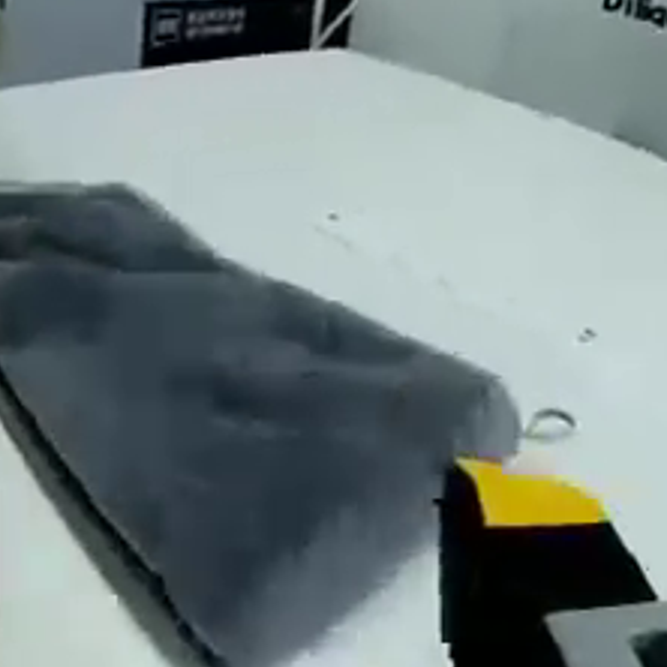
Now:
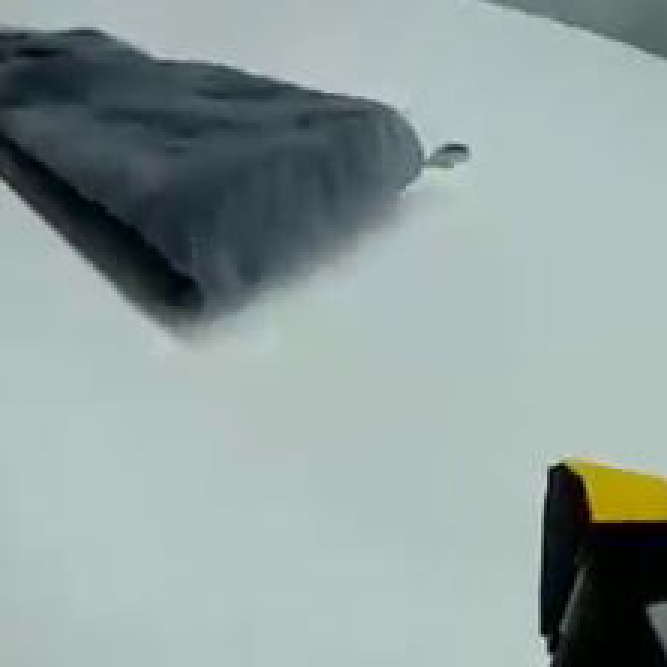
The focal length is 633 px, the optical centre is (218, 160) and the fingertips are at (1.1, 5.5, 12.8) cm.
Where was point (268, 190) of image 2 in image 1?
[324, 544]
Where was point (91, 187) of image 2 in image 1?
[102, 504]
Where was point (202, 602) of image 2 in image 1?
out of view
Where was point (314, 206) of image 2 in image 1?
[381, 554]
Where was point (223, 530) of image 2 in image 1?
out of view
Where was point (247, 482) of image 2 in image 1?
out of view
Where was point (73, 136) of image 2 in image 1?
[88, 417]
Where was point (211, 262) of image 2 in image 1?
[251, 632]
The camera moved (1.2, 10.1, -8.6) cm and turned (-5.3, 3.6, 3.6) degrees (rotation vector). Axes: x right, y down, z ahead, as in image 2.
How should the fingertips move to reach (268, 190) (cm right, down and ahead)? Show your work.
In image 1: (324, 544)
Lens distortion: too large to triangulate
Estimated depth ≈ 29.8 cm
Right of the camera = (x − centre x) × depth / focal length = (268 − 218) × 29.8 / 633 = 2.4 cm
Down from the camera = (y − centre y) × depth / focal length = (190 − 160) × 29.8 / 633 = 1.4 cm
From the fingertips = (right, down, depth) − fingertips = (2.4, 1.4, 29.8) − (1.1, 5.5, 12.8) = (1.3, -4.1, 17.0) cm
Between the fingers? no
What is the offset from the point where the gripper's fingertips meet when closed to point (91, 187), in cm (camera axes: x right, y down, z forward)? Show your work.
In image 1: (102, 504)
Lens distortion: too large to triangulate
Estimated depth ≈ 30.8 cm
Right of the camera = (x − centre x) × depth / focal length = (91 − 218) × 30.8 / 633 = -6.2 cm
Down from the camera = (y − centre y) × depth / focal length = (187 − 160) × 30.8 / 633 = 1.3 cm
From the fingertips = (right, down, depth) − fingertips = (-6.2, 1.3, 30.8) − (1.1, 5.5, 12.8) = (-7.3, -4.2, 18.0) cm
Between the fingers? no
